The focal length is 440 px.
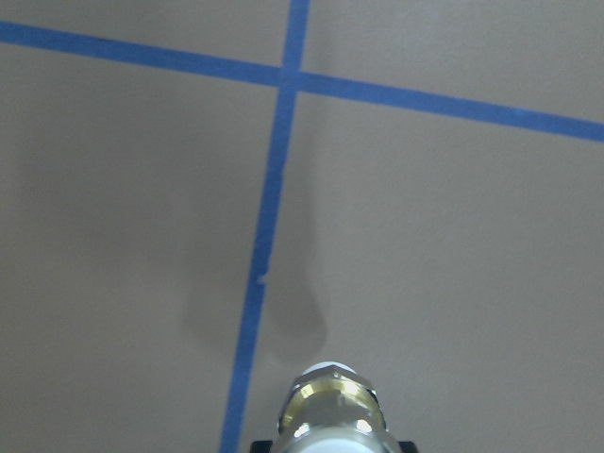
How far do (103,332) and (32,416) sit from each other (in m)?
0.06

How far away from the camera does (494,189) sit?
8.94 inches

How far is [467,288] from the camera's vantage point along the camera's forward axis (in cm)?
23.3

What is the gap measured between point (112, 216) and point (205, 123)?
0.07 m

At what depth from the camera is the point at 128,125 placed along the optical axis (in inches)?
8.40

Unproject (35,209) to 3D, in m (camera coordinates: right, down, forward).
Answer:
(-0.130, -0.010, 0.214)

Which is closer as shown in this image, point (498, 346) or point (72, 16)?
point (72, 16)

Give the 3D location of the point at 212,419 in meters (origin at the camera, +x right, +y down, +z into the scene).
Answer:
(-0.047, 0.100, 0.229)

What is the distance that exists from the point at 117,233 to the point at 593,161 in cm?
24.9

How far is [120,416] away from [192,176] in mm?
130

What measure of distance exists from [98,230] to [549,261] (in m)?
0.23

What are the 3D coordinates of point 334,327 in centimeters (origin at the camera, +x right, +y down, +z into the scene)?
(1.7, 5.1, 22.7)

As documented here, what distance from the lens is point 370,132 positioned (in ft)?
0.72

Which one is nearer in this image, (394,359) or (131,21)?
(131,21)

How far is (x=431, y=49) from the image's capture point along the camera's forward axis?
220 mm

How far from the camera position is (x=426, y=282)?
0.23m

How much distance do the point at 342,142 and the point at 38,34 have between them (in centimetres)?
15.5

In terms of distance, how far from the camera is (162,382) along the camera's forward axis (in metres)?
0.23

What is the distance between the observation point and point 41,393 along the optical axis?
0.22m

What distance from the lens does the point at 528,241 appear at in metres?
0.23
